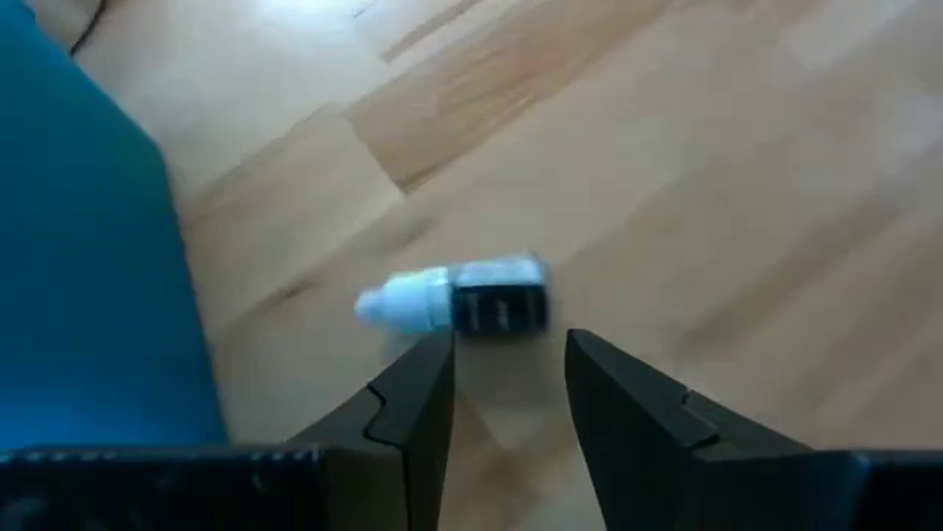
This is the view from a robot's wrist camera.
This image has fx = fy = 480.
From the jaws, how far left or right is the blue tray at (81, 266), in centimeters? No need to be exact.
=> Roughly 9 centimeters to the left.
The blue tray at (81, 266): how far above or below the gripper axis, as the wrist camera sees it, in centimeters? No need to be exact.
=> 2 centimeters up in the tool frame.
